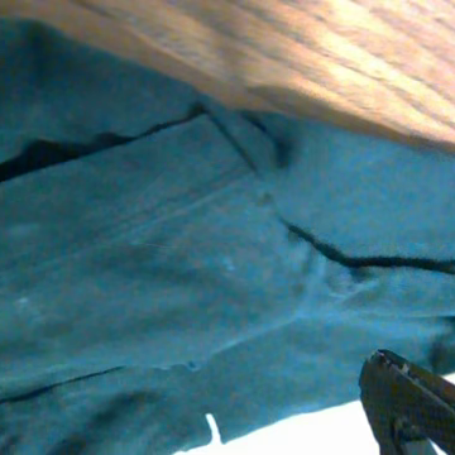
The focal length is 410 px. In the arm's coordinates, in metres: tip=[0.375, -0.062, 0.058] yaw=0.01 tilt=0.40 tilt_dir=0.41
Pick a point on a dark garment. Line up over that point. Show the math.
Dark garment: at (168, 253)
Spot straight below the gripper: (118, 292)
Gap right in the image ≈ 0.017 m
Gap up in the image ≈ 0.012 m
Image right, in the arm's axes = (cos(yaw), sin(yaw)) = (cos(0.01), sin(0.01)) = (1.000, 0.010)
Image up, in the arm's axes = (-sin(yaw), cos(yaw)) = (-0.010, 1.000)
Move = gap right × image right + gap up × image up = 0.017 × (1.000, 0.010) + 0.012 × (-0.010, 1.000) = (0.017, 0.012) m
Goal = tip + move = (0.375, -0.062) + (0.017, 0.012) = (0.392, -0.050) m
Length of the move = √(0.017² + 0.012²) = 0.021 m
Lined up before the move (within 0.02 m)? 0.021 ≥ 0.02, so no
